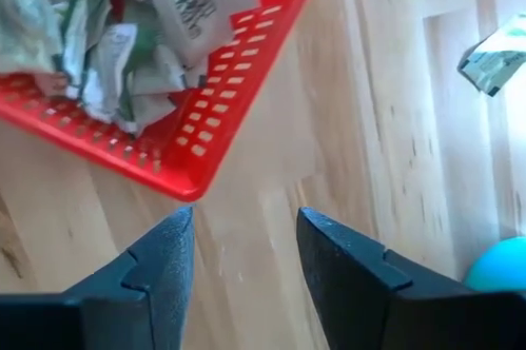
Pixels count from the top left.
Prompt: in the frame, does the packet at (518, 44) sit left or right of the red basket at (171, 159)?
Response: right

Prompt: Would the fingertips overshoot the level of the red basket at (171, 159) were the gripper moved 10 centimeters forward along its axis? True or false?
Response: true

Prompt: To be placed on the packet, does the red basket at (171, 159) have to go down or up in the frame?
Response: up

